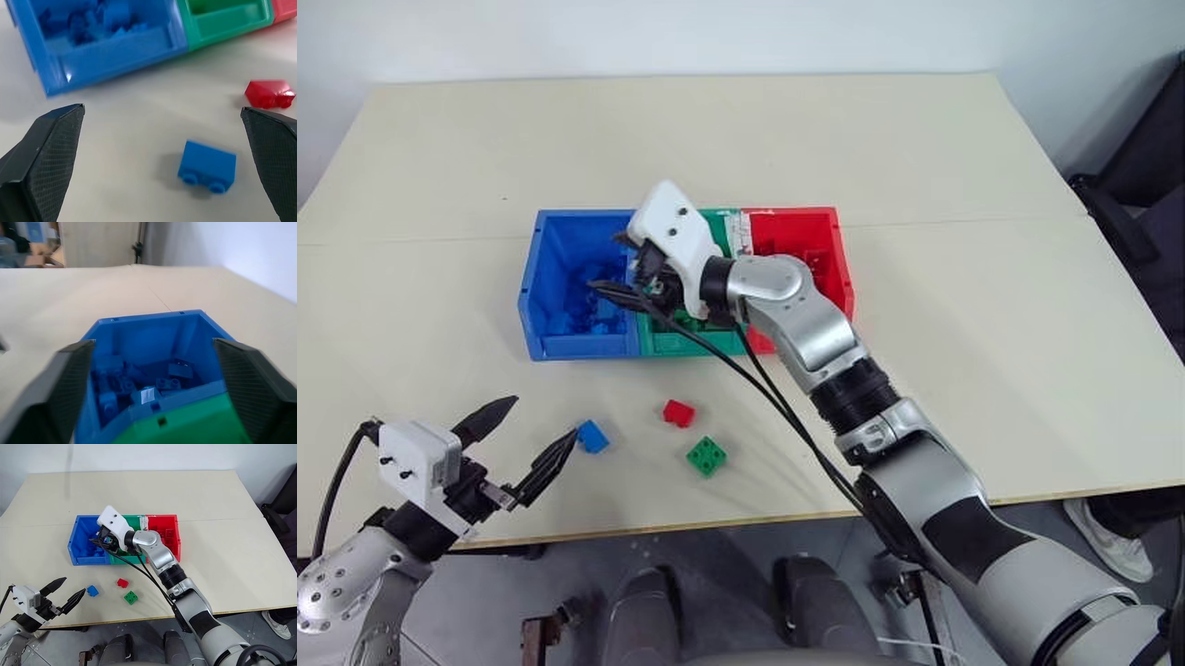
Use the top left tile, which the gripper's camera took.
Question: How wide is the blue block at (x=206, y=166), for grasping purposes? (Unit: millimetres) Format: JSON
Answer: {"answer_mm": 31}

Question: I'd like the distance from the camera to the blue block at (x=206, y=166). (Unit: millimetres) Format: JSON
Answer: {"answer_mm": 135}

